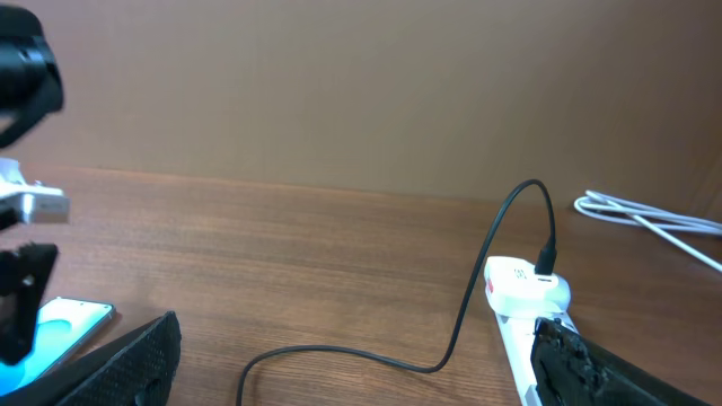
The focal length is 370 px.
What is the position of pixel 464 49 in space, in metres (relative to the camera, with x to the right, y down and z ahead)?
(0.157, -0.226, 0.537)

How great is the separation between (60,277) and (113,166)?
13.62 inches

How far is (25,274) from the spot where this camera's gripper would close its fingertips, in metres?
0.250

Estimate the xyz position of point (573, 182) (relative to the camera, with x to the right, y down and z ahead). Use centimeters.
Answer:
(36.3, -3.3, 61.1)

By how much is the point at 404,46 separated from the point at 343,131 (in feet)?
0.528

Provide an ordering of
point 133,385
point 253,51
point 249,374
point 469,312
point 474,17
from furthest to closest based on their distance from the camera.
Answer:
point 253,51, point 474,17, point 469,312, point 249,374, point 133,385

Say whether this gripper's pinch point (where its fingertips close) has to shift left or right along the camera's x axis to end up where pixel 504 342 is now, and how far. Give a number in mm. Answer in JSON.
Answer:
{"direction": "right", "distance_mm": 137}

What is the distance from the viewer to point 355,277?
1.385ft

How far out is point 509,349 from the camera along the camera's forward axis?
12.91 inches

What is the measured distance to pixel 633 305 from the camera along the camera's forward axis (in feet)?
1.332

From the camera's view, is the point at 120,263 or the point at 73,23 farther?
the point at 73,23

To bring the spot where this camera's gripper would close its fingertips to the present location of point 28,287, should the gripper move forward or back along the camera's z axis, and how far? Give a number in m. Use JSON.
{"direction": "forward", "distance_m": 0.140}

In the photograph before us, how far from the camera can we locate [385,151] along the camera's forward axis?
0.617 m

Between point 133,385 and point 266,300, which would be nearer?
point 133,385

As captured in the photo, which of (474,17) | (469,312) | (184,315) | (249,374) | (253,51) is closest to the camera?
(249,374)

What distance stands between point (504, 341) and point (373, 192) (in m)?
0.356

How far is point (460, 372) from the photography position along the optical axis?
30.9 cm

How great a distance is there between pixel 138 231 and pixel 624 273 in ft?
2.089

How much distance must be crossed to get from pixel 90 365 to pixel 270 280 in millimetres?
352

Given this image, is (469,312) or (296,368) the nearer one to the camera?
(296,368)

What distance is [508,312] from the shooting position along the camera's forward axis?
33.6 cm

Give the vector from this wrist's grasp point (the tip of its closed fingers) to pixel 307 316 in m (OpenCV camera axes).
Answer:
(-0.049, 0.078, 0.266)

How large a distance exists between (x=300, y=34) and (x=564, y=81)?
40.2 centimetres

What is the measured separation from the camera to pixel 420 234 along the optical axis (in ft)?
1.711

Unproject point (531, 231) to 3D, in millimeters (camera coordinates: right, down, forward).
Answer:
(263, 45, 550)

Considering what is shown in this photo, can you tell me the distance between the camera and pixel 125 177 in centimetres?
64.6

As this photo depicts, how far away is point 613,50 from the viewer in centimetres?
51.9
